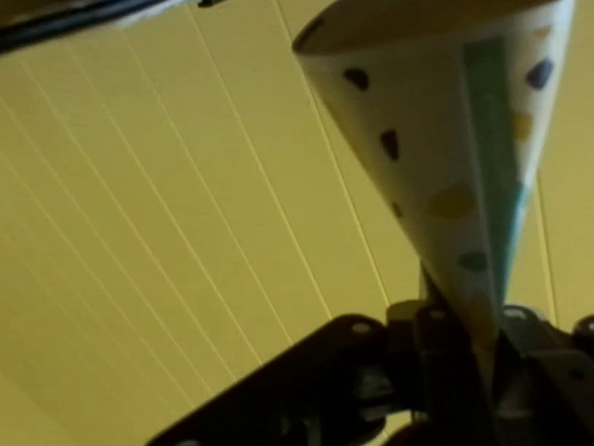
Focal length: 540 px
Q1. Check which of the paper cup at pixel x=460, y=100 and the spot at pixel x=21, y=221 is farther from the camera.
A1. the spot at pixel x=21, y=221

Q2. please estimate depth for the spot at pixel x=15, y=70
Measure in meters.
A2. 0.597 m

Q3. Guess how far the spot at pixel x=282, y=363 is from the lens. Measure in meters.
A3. 0.108 m

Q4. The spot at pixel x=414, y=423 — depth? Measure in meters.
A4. 0.095 m

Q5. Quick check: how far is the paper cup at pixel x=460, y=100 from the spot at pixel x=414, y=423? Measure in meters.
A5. 0.062 m

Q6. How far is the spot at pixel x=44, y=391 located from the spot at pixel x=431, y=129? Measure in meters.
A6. 1.451 m

